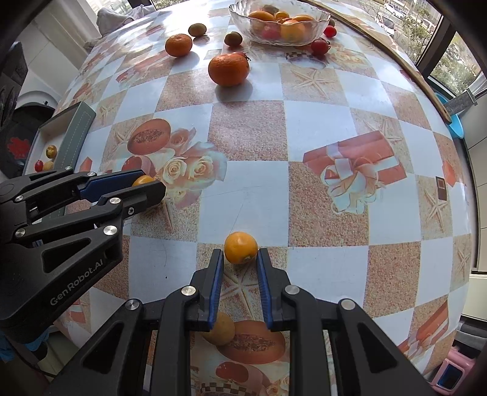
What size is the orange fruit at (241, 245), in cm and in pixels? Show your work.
Physical size ~ 2.1 cm
Edge pixels: (241, 231), (241, 264)
Size in pixels = 264 - 231 = 33 px
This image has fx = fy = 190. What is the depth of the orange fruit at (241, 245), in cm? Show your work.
Distance = focal length * physical size / size in pixels = 190 * 2.1 / 33 = 12.1 cm
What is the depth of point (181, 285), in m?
0.131
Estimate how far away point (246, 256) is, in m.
0.113
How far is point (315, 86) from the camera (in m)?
0.146
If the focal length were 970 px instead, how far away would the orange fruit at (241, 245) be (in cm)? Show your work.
Distance = focal length * physical size / size in pixels = 970 * 2.1 / 33 = 61.7 cm
